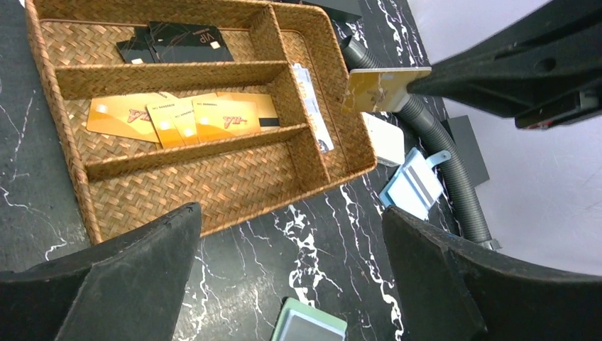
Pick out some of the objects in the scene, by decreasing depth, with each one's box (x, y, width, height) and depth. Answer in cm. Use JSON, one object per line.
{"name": "black box", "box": [442, 116, 48, 71], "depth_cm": 68.2}
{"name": "black card", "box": [149, 21, 85, 42], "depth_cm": 36.0}
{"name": "black card", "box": [134, 26, 16, 12], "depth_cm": 34.8}
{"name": "black card", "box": [116, 37, 42, 27], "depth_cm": 33.8}
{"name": "woven basket tray", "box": [26, 0, 350, 244], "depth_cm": 30.8}

